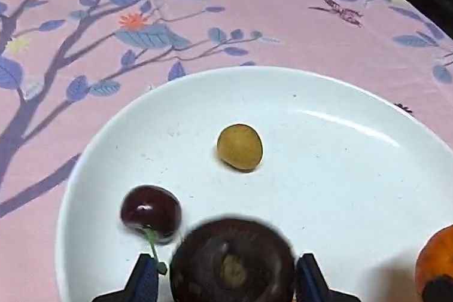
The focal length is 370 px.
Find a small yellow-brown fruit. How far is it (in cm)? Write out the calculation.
Pixel: (240, 146)
Opposite edges: (218, 136), (262, 158)
Apparent span = √((262 − 218)² + (158 − 136)²) = 49 px
Real span ≈ 2.9 cm
Distance from the camera = focal length × real span / apparent span = 370 × 2.9 / 49 = 21.9 cm
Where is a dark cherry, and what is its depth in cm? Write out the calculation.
Pixel: (151, 215)
Opposite edges: (136, 233), (167, 190)
Apparent span = √((167 − 136)² + (233 − 190)²) = 53 px
Real span ≈ 2.5 cm
Distance from the camera = focal length × real span / apparent span = 370 × 2.5 / 53 = 17.5 cm
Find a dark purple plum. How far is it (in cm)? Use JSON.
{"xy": [232, 280], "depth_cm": 11.2}
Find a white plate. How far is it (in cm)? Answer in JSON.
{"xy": [350, 163], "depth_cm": 24.1}
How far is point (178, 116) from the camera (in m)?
0.23
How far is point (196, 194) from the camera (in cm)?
20.6
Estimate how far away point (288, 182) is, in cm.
22.4
